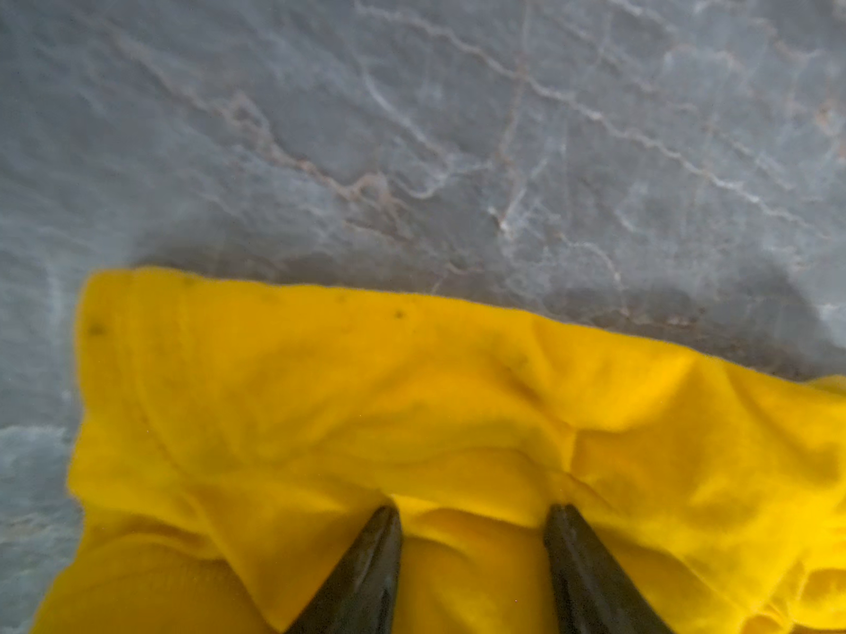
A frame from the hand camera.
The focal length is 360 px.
<question>where's the yellow t-shirt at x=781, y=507 from the tool tip, lateral vertical and depth
Report lengths in cm.</question>
<answer>7.9 cm right; 0.6 cm up; 0.1 cm back.</answer>
